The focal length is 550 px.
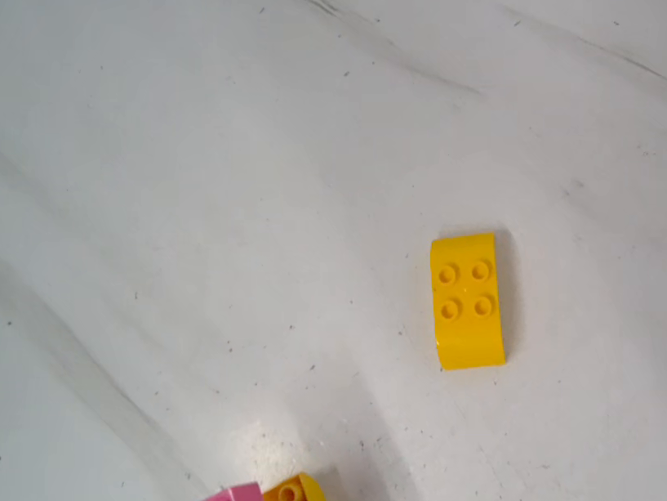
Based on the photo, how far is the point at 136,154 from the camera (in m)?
0.370

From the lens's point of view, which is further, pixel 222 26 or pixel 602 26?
pixel 222 26

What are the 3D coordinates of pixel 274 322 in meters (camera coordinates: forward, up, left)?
(0.308, -0.037, 0.029)

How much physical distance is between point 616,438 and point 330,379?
14.5 centimetres

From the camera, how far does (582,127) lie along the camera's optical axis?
10.73 inches

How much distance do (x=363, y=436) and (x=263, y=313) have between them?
85 millimetres

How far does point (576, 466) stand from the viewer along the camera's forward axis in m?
0.233

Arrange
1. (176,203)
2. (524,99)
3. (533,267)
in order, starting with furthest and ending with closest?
(176,203)
(524,99)
(533,267)

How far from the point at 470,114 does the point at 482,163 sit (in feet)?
0.092

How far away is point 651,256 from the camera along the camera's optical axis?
0.244 metres

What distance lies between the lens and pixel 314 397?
289 mm

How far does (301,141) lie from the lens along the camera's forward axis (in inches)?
13.04

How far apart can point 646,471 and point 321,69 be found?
267 mm

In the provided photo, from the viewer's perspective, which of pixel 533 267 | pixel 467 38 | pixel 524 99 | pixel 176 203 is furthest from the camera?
pixel 176 203

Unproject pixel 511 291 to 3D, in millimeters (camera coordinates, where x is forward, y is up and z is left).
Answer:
(265, -19, -90)

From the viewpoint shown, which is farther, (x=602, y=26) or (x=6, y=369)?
(x=6, y=369)

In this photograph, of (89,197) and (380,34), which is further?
(89,197)

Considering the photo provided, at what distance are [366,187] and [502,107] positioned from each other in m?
0.084

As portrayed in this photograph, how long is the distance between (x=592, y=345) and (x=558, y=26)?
163mm

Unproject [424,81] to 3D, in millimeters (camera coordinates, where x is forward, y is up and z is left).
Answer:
(312, 87, -53)

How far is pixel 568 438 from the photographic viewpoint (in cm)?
23.7

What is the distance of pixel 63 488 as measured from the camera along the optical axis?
12.94 inches

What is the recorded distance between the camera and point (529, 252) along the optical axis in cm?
26.7
